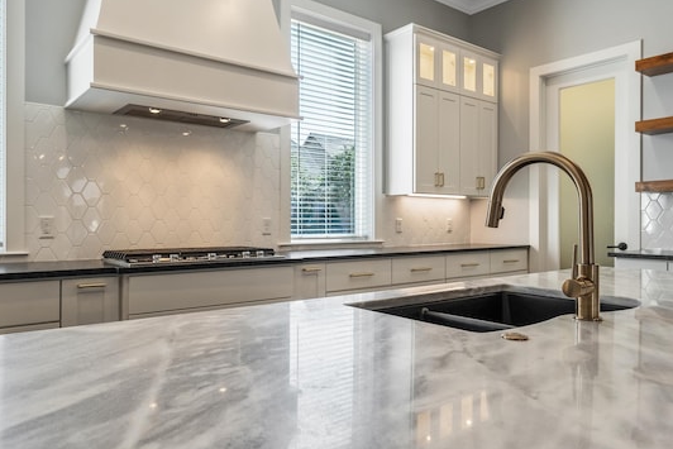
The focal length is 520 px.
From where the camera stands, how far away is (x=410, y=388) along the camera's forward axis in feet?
2.18

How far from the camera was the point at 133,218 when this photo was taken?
2836 mm

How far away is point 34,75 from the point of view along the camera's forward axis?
2568mm

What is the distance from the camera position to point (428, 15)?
178 inches

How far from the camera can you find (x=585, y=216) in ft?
3.79

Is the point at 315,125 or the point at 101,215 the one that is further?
the point at 315,125

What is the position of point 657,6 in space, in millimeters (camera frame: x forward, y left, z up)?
(3698, -2205, 1500)

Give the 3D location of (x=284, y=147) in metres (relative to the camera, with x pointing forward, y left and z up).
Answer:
(3.48, 0.36, 0.52)

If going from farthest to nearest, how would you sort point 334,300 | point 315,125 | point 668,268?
point 315,125, point 668,268, point 334,300

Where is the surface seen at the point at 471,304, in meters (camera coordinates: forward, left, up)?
(1.59, -0.41, -0.24)

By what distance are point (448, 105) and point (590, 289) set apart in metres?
3.23

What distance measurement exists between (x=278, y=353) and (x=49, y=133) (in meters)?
2.34

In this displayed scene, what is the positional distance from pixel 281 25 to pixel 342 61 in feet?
2.01

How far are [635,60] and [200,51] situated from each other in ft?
10.1

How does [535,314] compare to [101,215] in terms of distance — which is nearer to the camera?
[535,314]

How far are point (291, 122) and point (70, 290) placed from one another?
4.88 ft

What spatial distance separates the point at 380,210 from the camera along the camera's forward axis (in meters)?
4.07

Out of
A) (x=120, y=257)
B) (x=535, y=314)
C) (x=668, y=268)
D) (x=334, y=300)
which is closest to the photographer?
(x=334, y=300)

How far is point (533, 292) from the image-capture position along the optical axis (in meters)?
1.63

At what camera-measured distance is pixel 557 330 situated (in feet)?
3.38

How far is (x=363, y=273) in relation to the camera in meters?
3.15

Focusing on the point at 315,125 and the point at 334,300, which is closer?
the point at 334,300

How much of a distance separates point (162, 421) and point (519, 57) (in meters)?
4.63
